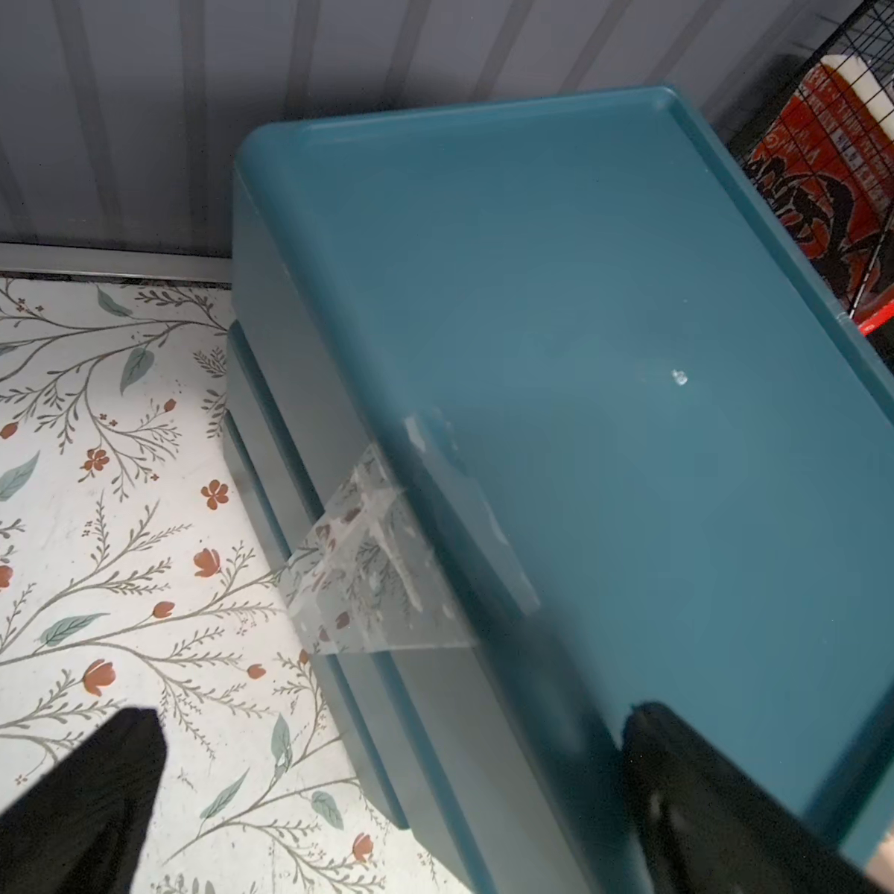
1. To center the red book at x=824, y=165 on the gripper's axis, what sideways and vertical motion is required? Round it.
Move 28 cm to the right and 9 cm up.
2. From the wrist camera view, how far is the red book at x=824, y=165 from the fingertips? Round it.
That's about 41 cm.
